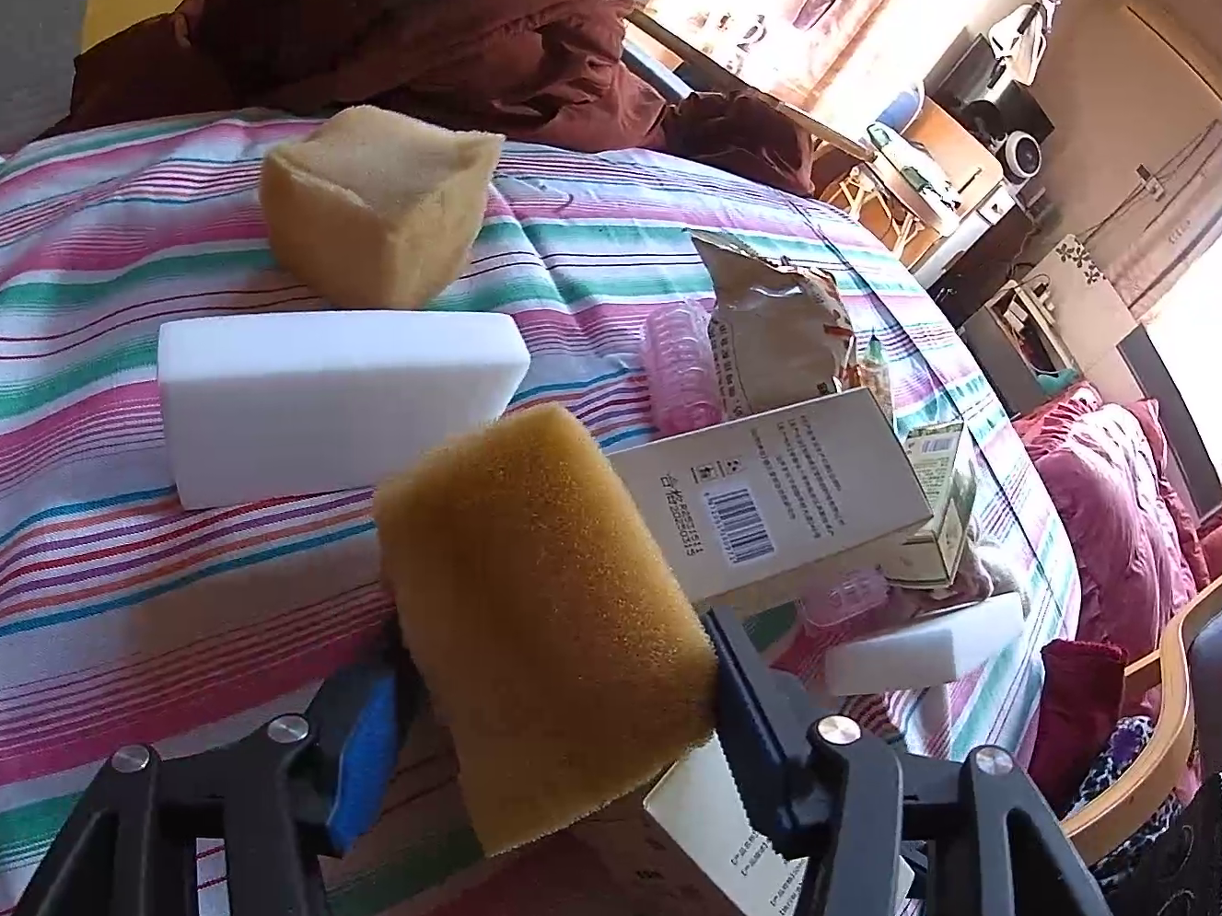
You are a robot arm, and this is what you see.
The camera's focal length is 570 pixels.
Operator: From where the camera sits, is the yellow sponge wedge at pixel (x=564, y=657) farther or closer than the dark red cloth at pixel (x=376, y=0)?
Robot: Closer
Operator: Is the yellow sponge wedge a place that the barcode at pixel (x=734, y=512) reaches by moving closer to the camera or farther from the camera?
Robot: Closer
Operator: Quick check: is the yellow sponge wedge narrow enough for fingers that open to 6 cm? Reply YES or NO.
Robot: YES
